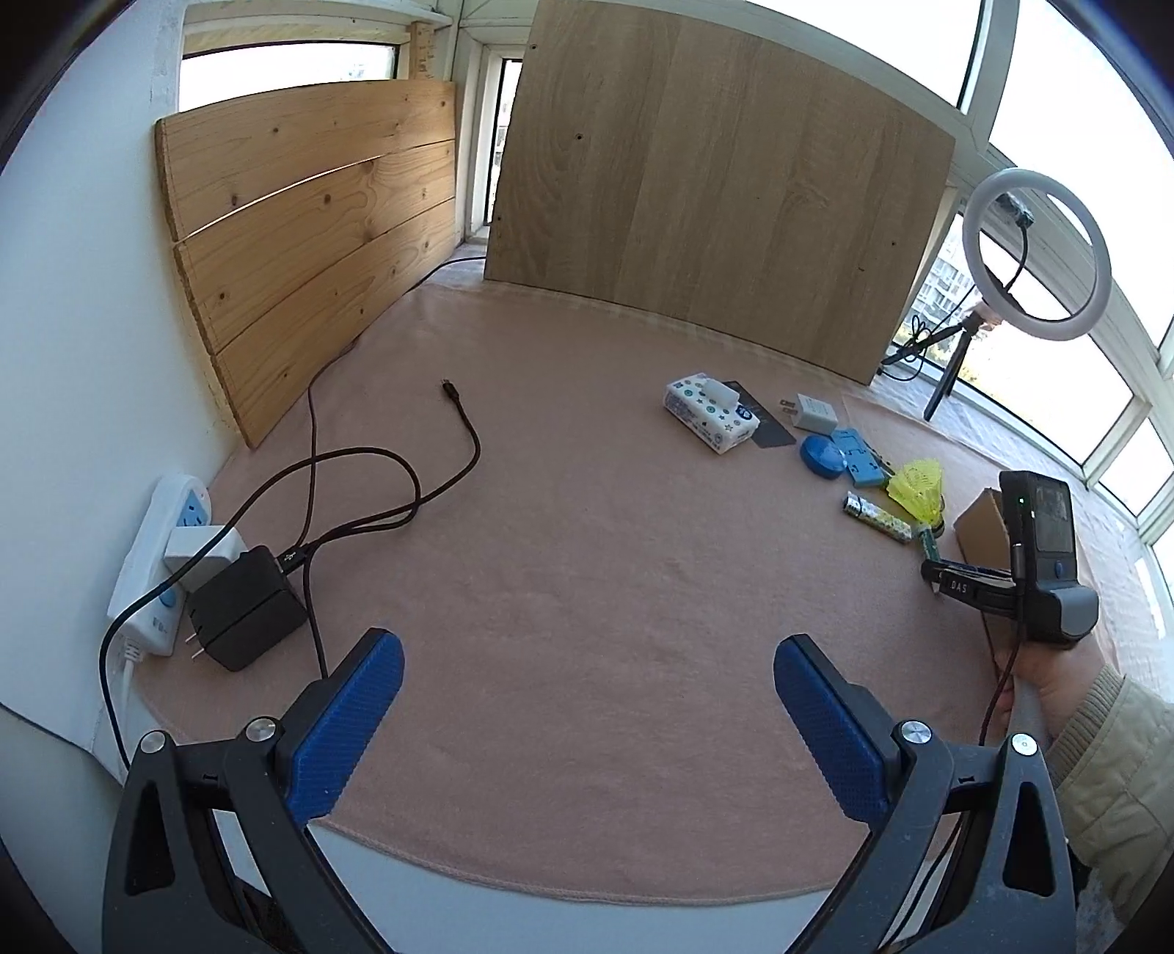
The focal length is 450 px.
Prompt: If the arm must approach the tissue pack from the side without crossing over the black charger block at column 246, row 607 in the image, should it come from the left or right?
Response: right

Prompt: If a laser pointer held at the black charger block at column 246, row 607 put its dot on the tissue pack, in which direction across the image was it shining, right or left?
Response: right

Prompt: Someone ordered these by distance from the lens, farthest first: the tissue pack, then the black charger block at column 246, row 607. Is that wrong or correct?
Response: correct

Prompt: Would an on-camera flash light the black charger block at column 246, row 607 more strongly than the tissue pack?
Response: yes

